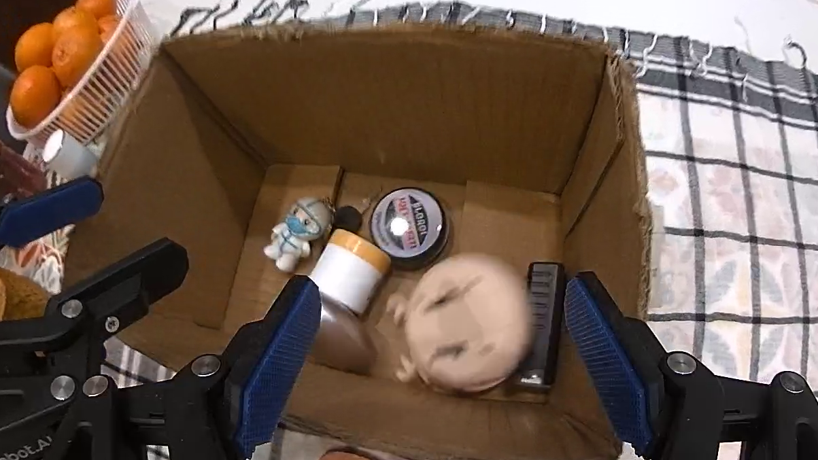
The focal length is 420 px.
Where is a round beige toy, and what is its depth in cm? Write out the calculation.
Location: (466, 314)
Endpoints: (403, 332), (529, 315)
Span in the image = √((529 − 403)² + (332 − 315)²) = 127 px
Actual span ≈ 6.4 cm
Depth = focal length × actual span ÷ span in the image = 420 × 6.4 ÷ 127 = 21.2 cm
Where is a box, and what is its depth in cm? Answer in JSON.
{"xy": [519, 127], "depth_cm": 20.8}
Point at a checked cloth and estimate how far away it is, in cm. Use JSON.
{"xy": [783, 197], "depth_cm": 25.5}
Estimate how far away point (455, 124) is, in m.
0.216
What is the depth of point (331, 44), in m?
0.175
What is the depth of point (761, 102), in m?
0.297
